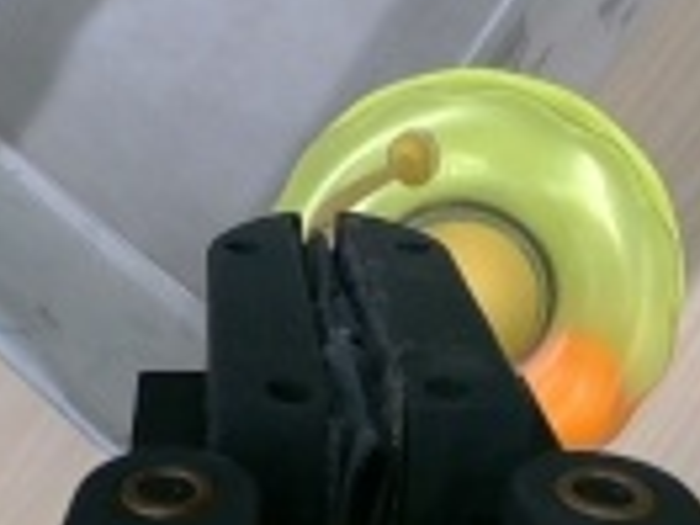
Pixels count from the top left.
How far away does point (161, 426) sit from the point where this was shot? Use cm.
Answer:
10.0 centimetres
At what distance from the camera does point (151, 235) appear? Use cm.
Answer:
54.7 centimetres
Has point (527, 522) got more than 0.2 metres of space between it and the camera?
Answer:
no
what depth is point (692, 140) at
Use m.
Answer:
0.491 metres
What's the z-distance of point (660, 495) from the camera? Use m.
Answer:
0.077 metres
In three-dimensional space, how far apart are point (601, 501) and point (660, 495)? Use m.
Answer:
0.004 metres
